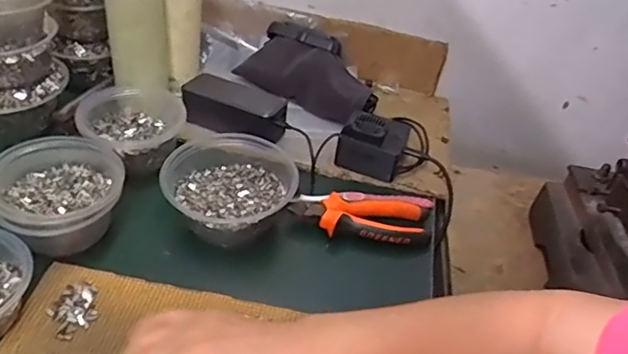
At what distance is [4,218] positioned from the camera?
0.485m

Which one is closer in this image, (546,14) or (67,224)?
(67,224)

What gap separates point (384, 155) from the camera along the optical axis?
25.17 inches

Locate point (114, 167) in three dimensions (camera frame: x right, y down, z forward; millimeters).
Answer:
(-195, -9, 541)

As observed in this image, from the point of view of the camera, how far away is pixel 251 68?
0.762 metres

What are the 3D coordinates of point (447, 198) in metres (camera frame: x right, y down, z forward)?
(0.158, 0.025, 0.655)

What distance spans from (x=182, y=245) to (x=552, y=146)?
0.555m

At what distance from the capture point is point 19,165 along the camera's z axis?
542mm

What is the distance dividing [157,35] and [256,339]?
426mm

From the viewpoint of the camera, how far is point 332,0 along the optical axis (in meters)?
0.786

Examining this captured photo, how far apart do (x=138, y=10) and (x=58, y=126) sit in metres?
0.173

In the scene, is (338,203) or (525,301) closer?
(525,301)

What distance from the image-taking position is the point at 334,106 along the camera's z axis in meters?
0.732

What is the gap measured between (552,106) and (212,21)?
20.35 inches

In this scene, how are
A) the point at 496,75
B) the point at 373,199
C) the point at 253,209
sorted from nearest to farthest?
the point at 253,209, the point at 373,199, the point at 496,75

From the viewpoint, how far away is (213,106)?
2.230ft

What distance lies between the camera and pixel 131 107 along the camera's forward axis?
663mm

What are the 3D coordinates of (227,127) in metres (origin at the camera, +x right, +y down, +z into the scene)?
(-0.109, -0.062, 0.696)

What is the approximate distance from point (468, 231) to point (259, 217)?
25.7 centimetres

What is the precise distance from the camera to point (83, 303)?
0.482 m

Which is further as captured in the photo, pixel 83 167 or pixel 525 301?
pixel 83 167

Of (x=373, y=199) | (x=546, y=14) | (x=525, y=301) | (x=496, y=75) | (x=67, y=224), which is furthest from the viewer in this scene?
(x=496, y=75)

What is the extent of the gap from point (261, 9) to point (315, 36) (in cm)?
10.2
